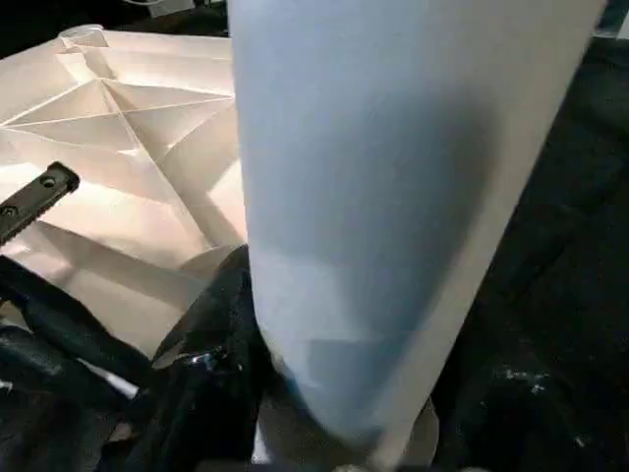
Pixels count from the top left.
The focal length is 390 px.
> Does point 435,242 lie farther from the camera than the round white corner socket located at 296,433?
no
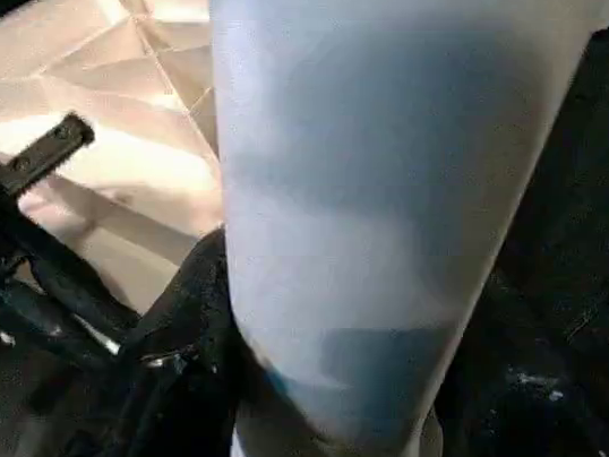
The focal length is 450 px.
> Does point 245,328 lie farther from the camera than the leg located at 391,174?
yes
